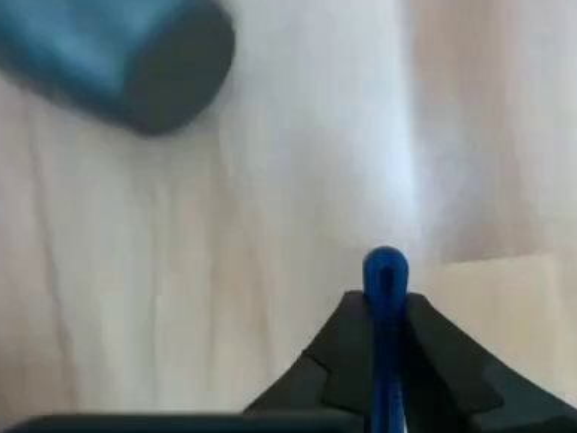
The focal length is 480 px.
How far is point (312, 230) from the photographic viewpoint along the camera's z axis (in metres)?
0.132

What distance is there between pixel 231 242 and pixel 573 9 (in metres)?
0.111

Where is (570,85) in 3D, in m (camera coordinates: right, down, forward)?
(0.076, -0.035, 0.124)

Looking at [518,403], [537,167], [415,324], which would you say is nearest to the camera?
[518,403]

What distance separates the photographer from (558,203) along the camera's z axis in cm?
12.5

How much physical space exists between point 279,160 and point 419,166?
0.038 metres

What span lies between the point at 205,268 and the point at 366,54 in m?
0.072

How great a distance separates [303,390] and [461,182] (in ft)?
0.278

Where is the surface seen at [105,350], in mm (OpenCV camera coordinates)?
(-50, 37, 138)

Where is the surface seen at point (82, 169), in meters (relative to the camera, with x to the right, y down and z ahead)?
(-0.055, -0.012, 0.137)

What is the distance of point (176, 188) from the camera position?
0.135 m

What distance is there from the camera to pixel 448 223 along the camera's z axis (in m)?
0.128

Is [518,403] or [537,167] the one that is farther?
[537,167]

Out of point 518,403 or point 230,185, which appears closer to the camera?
point 518,403

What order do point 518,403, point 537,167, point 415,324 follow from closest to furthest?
point 518,403 → point 415,324 → point 537,167

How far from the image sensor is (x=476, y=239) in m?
0.128

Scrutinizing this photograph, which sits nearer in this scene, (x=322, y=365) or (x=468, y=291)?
(x=322, y=365)

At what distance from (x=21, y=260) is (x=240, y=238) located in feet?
0.198

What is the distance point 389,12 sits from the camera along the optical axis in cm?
12.8

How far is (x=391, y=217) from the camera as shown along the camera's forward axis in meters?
0.130

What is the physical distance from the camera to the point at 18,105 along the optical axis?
13.8 centimetres

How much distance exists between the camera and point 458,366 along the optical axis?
0.224 feet

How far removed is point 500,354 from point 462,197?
45 millimetres
